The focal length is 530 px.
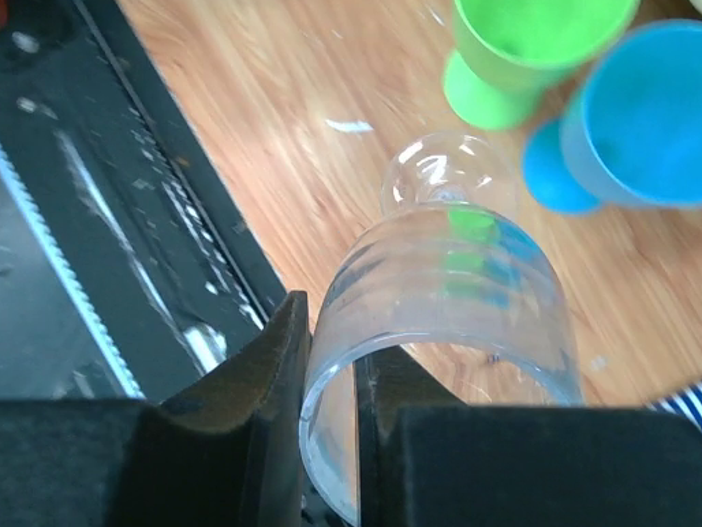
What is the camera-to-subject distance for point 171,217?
43.6 cm

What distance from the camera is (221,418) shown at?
68 mm

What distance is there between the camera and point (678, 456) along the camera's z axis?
32mm

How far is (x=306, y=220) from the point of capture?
422 mm

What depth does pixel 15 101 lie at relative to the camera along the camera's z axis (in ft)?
1.451

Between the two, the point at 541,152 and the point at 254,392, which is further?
the point at 541,152

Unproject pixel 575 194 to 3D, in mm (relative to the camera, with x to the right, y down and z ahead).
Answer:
(168, -52, 392)

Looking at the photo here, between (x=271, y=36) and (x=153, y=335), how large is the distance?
26.1 cm

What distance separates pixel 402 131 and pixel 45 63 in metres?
0.305

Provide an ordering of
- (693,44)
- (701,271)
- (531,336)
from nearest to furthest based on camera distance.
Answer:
(531,336) < (693,44) < (701,271)

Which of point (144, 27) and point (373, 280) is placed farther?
point (144, 27)

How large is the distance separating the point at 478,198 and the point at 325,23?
0.183m

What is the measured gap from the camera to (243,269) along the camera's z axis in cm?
43.3

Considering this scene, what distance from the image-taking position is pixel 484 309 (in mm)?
103

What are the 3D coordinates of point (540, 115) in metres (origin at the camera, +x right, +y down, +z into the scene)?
(0.144, -0.113, 0.396)

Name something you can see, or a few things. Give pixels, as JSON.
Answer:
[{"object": "clear wine glass", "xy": [451, 287]}]

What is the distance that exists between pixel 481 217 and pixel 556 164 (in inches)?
11.34

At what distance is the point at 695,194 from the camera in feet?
0.804
